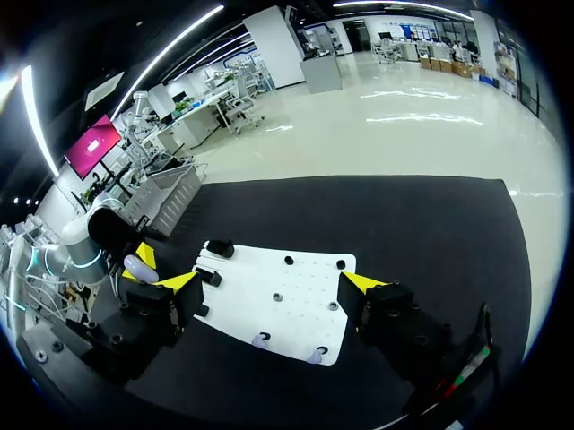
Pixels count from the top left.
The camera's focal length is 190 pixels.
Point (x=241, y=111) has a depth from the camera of two hundred ninety-four centimetres.
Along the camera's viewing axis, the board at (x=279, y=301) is twenty-five centimetres out.
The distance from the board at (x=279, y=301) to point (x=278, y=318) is three centimetres.
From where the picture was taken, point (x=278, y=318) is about twenty-three centimetres away.
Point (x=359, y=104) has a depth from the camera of two hundred thirty-four centimetres.
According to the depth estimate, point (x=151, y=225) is forty-one centimetres from the camera.
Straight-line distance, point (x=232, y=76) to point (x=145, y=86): two hundred seventy-nine centimetres.
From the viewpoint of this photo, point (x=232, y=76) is three hundred seventy-five centimetres away.
